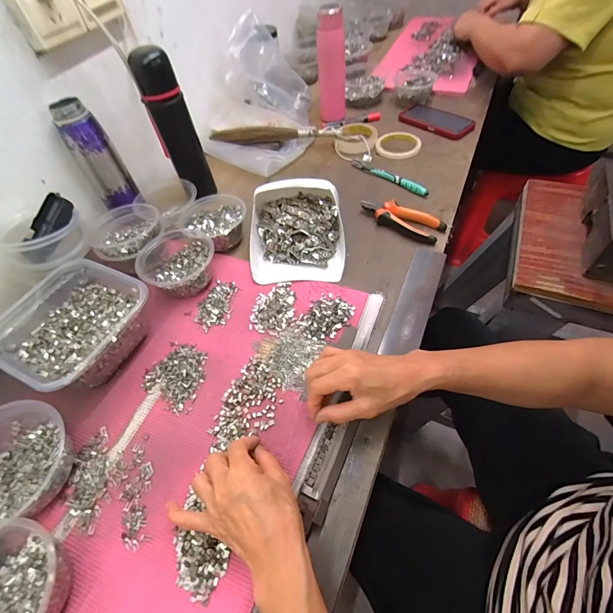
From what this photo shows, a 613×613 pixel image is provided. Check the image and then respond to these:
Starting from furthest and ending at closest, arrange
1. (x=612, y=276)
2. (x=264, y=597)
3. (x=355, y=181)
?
(x=355, y=181) → (x=612, y=276) → (x=264, y=597)

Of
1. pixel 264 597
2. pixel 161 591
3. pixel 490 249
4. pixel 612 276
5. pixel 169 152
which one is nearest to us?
pixel 264 597

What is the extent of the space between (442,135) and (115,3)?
0.661 m

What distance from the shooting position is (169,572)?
1.079 ft

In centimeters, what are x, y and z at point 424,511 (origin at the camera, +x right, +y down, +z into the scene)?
(19.0, 33.1, 54.4)

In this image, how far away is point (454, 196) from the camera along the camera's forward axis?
62.0cm

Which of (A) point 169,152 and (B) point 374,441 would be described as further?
(A) point 169,152

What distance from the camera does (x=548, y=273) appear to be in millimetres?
549

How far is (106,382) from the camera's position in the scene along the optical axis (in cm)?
45.2

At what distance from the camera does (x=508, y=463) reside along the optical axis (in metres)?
0.526

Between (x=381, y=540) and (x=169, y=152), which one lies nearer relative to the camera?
(x=381, y=540)

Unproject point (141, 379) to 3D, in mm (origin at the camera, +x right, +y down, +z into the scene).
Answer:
(-225, 100, 456)

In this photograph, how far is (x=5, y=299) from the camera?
0.533 m

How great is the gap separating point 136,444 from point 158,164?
1.978 feet

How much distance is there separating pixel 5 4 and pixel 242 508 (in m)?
0.707

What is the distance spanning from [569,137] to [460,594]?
1138 millimetres

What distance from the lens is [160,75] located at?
0.531 metres

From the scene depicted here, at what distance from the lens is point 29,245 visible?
486 millimetres

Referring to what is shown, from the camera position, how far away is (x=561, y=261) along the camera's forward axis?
561 millimetres

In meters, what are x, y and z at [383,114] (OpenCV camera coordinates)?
(0.192, -0.479, 0.837)

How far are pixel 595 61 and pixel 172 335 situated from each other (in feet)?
3.805

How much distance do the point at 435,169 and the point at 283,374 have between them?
0.534 meters

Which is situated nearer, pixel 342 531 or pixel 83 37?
pixel 342 531
